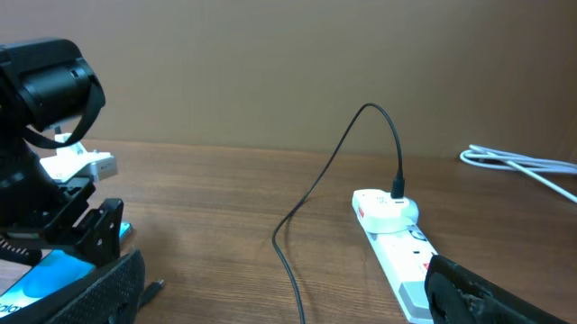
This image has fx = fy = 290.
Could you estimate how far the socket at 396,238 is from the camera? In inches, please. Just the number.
13.7
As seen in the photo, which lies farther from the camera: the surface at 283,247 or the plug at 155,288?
surface at 283,247
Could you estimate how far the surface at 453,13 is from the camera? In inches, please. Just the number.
20.2
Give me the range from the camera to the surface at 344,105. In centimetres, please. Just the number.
60.3
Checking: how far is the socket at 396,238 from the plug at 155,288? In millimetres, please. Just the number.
276
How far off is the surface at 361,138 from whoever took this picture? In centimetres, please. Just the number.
63.0
